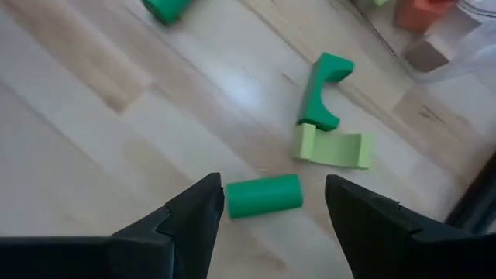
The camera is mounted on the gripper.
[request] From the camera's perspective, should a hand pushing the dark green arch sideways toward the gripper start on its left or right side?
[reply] Right.
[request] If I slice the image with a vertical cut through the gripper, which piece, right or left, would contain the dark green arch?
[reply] Right.
